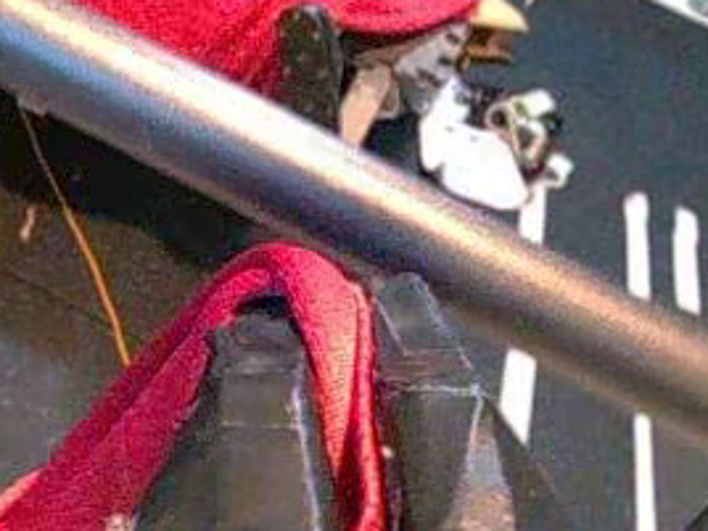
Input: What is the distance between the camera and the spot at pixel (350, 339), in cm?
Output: ~8.8 centimetres.
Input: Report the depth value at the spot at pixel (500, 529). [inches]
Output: ~2.8 inches.
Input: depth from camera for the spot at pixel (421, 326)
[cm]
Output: ~9.2 centimetres.
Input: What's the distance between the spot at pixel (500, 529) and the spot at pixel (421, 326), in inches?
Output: ~0.9 inches.
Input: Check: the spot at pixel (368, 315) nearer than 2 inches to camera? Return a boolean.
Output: False
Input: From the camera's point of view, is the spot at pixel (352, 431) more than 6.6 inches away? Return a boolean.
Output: False
